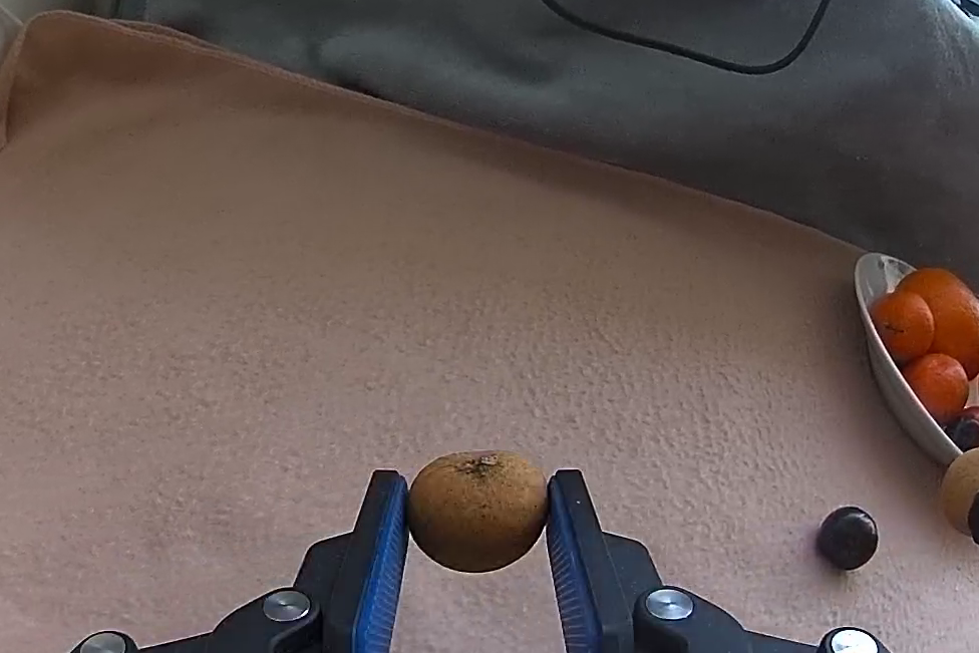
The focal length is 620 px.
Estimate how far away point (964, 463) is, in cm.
14.1
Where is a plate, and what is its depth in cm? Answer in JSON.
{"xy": [892, 381], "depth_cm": 25.3}
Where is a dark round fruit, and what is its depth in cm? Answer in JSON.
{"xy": [849, 537], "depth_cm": 19.0}
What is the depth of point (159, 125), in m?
0.24
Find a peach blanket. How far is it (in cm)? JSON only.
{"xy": [190, 316], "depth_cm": 18.5}
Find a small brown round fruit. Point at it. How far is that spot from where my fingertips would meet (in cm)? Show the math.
Where the fingertips would meet: pixel (477, 490), depth ≈ 13.1 cm
Small brown round fruit: pixel (477, 512), depth ≈ 10.9 cm
Forward = object depth − fingertip depth = 10.9 − 13.1 = -2.2 cm
Right of the fingertips ≈ 0.0 cm
Down from the fingertips ≈ -0.2 cm
Distance = √(forward² + right² + down²) = √((-2.2)² + 0.0² + (-0.2)²) = 2.2 cm
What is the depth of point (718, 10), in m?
0.25
